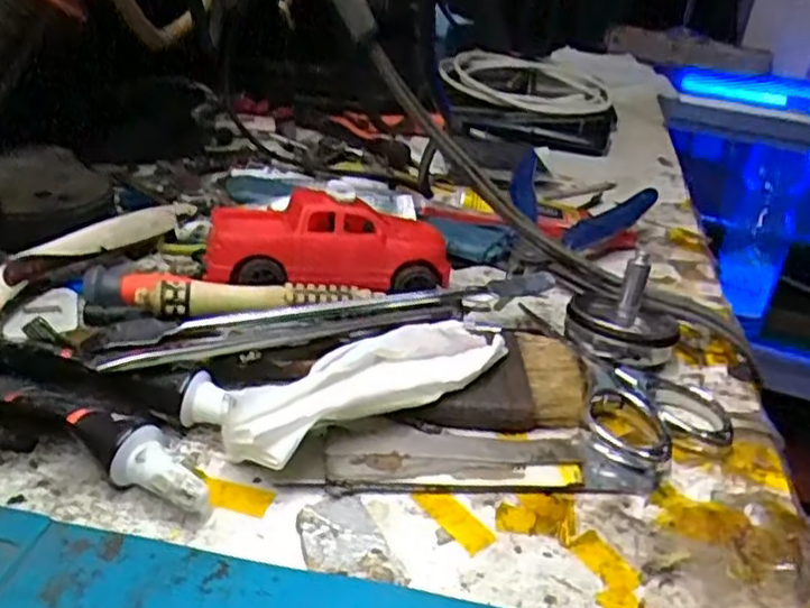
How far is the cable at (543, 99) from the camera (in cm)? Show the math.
Opposite edges: (438, 68), (611, 102)
Actual size ≈ 14.8 cm
Size in pixels = √((611 - 438)² + (102 - 68)²) = 176 px
Focal length ≈ 750 px
Depth = focal length × actual size / size in pixels = 750 × 14.8 / 176 = 63.1 cm
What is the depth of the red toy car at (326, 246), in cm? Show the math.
Opposite edges: (207, 234), (446, 246)
Actual size ≈ 9.4 cm
Size in pixels = √((446 - 207)² + (246 - 234)²) = 239 px
Depth = focal length × actual size / size in pixels = 750 × 9.4 / 239 = 29.5 cm
